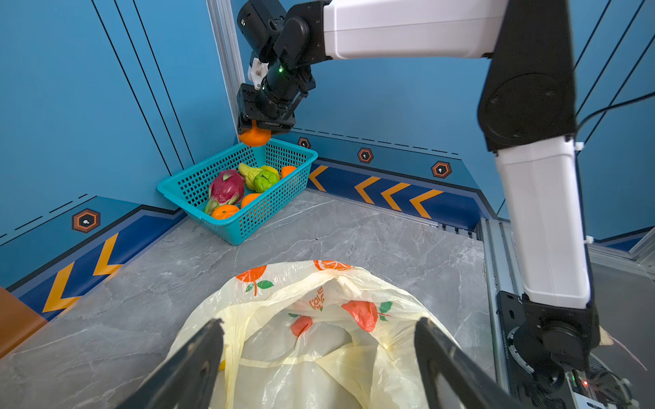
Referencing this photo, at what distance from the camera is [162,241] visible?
1.841 feet

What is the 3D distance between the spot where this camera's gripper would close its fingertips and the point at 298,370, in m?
0.315

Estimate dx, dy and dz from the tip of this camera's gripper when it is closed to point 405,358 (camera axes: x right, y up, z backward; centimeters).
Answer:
(9.5, -11.2, -15.9)

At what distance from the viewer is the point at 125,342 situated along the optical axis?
38.6cm

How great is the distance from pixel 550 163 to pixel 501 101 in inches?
2.86

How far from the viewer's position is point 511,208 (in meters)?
0.249

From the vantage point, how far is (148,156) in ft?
1.767

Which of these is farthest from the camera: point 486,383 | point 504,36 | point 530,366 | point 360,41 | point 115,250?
point 115,250

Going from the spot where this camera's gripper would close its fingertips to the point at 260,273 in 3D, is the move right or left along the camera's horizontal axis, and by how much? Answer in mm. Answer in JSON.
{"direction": "left", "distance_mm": 76}

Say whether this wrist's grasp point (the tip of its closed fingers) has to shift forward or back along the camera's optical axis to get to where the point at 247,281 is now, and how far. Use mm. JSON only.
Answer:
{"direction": "forward", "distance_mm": 192}

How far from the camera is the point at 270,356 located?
36.2 centimetres

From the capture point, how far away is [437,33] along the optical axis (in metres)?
0.214

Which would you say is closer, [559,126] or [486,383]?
[486,383]

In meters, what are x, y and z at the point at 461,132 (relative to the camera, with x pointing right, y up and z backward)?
(0.320, 0.143, -0.518)

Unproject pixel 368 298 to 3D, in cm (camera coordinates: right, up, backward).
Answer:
(6.1, -11.5, -28.7)

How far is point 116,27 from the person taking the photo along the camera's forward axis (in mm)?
436

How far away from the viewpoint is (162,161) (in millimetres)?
570

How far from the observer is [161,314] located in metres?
0.421

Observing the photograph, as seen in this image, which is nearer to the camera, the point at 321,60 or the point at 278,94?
the point at 321,60

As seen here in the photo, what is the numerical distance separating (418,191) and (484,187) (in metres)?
0.150

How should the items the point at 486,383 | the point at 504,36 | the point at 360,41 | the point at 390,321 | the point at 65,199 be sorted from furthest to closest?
the point at 65,199, the point at 390,321, the point at 360,41, the point at 504,36, the point at 486,383

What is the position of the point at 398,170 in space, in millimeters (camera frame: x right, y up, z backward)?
(217, 78, -631)

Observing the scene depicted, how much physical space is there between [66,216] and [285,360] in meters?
0.474

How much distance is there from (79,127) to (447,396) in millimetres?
621

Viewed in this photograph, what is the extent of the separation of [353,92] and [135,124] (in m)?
0.502

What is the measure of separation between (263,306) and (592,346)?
1.253 ft

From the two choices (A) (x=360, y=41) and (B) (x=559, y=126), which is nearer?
(B) (x=559, y=126)
